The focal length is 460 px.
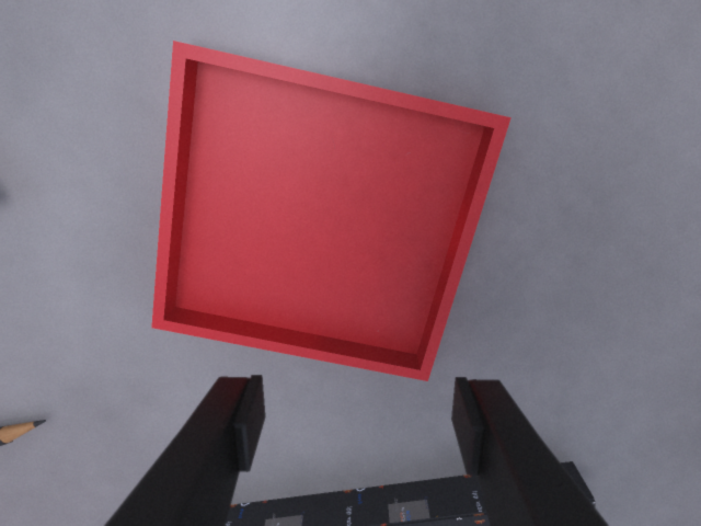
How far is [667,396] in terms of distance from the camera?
8.71 inches

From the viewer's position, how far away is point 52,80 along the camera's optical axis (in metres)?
0.18

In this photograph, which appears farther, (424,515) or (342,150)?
(424,515)

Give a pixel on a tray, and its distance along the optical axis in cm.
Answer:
[315, 212], 19.1 cm

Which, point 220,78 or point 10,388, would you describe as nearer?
point 220,78

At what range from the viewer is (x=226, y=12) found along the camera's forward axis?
6.67 inches

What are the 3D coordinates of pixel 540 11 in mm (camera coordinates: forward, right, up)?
(168, 69, 91)

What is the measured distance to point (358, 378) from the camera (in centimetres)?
22.1

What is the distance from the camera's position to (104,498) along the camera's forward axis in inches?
9.79

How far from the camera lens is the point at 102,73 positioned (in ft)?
0.58

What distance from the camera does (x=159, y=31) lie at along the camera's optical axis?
0.17 m

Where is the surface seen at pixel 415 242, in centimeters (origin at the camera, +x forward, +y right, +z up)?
(19.4, 2.7, 0.8)

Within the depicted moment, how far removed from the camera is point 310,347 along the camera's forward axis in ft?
0.65

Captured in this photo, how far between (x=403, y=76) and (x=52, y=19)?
5.18 inches

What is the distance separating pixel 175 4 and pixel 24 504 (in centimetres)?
26.4

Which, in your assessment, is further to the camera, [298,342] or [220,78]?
[298,342]

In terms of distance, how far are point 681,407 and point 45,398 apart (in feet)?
1.01

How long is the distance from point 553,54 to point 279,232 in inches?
4.93
